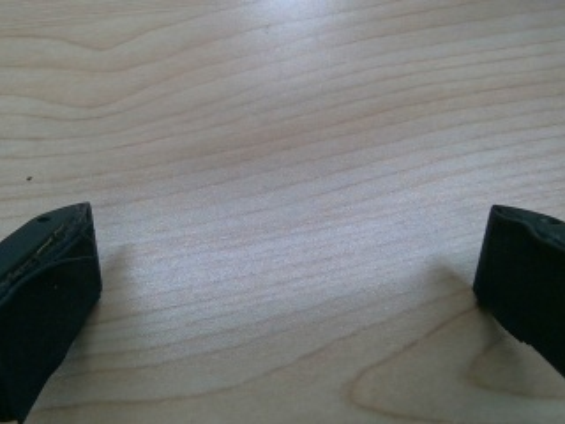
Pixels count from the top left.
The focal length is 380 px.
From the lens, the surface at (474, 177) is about 113 mm away.
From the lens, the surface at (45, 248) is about 64 mm away.
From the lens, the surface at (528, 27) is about 140 mm away.
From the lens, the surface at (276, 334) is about 91 mm away.
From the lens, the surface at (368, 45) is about 132 mm away.
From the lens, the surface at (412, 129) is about 119 mm away.
